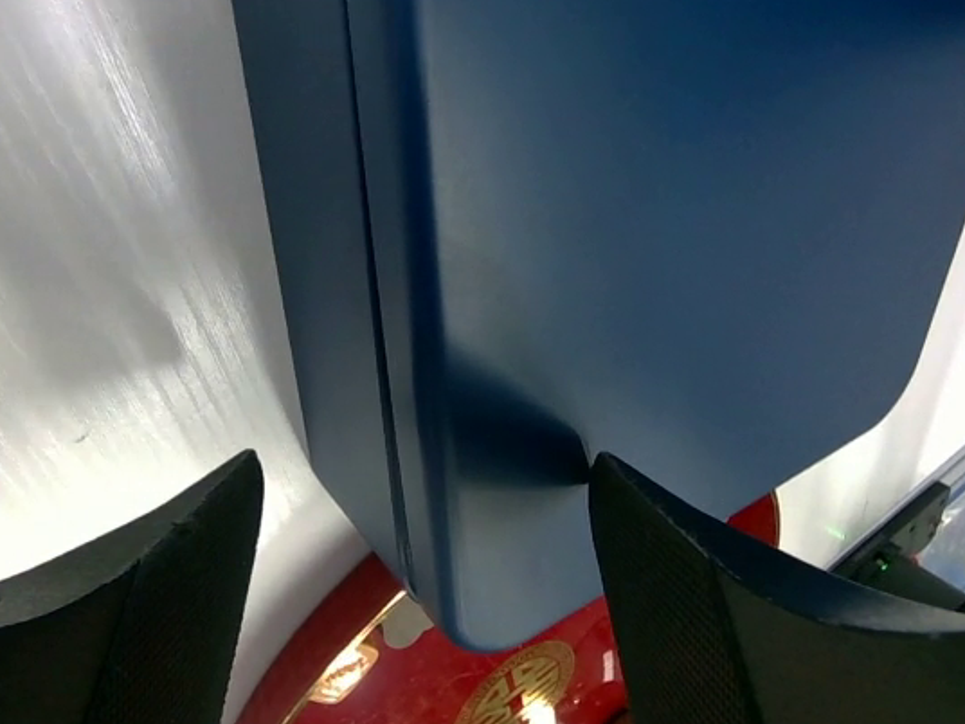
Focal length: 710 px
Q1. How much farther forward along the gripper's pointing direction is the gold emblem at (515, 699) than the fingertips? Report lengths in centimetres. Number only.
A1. 1.1

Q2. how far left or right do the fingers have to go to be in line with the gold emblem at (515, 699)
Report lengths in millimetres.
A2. right: 38

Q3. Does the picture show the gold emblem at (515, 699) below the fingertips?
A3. yes

